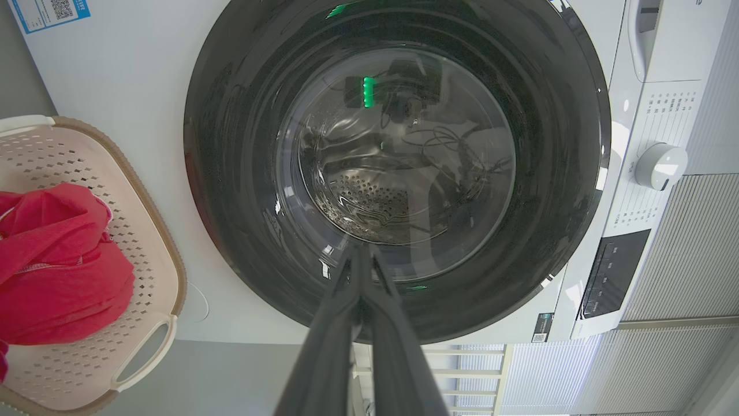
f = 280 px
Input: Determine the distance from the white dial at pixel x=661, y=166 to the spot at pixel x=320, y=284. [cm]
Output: 42.4 centimetres
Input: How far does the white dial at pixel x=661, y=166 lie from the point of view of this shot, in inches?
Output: 11.6 inches
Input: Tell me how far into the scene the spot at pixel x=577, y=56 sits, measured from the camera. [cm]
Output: 25.8 centimetres
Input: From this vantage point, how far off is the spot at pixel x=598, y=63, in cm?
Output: 25.8 centimetres
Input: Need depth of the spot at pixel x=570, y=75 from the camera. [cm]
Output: 26.4 centimetres
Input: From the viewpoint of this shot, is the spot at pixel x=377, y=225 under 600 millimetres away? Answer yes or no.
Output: yes
